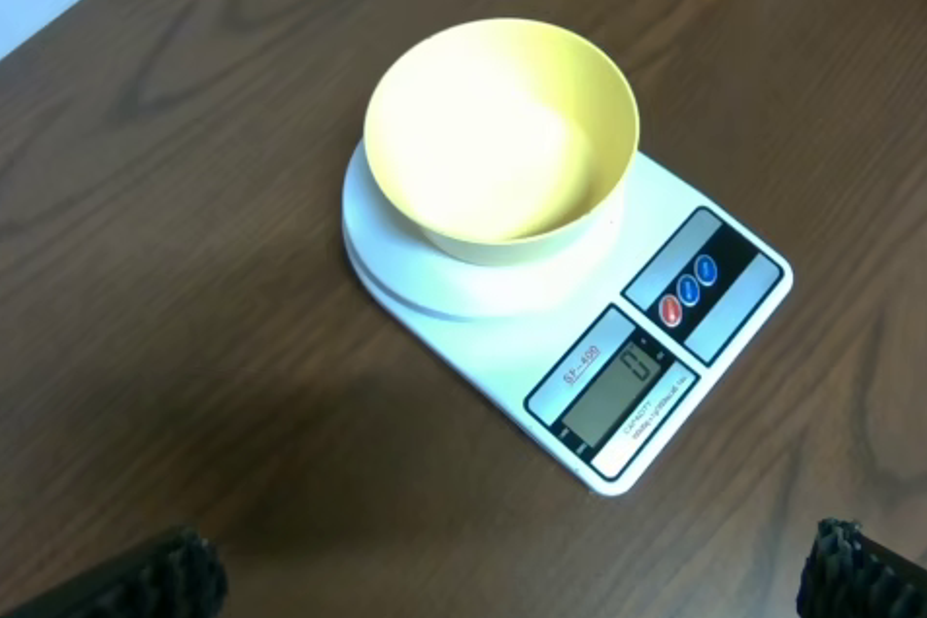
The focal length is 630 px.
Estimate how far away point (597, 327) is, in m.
0.30
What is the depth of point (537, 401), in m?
0.29
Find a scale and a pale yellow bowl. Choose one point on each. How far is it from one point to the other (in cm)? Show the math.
Scale: at (595, 335), depth ≈ 30.1 cm
Pale yellow bowl: at (500, 121), depth ≈ 31.4 cm
Difference in the image plane ≈ 11.6 cm
Depth difference = 31.4 - 30.1 = 1.3 cm
Distance = √(difference in the image plane² + depth difference²) = √(11.6² + 1.3²) = 11.7 cm
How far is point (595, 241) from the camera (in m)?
0.30
